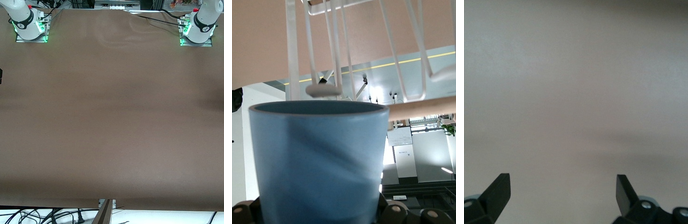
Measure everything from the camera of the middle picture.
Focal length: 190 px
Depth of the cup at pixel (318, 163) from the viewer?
76 mm
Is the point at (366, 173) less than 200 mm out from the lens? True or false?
true
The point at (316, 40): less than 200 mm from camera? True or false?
false
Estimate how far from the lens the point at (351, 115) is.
99 mm
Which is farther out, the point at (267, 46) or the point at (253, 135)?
the point at (267, 46)
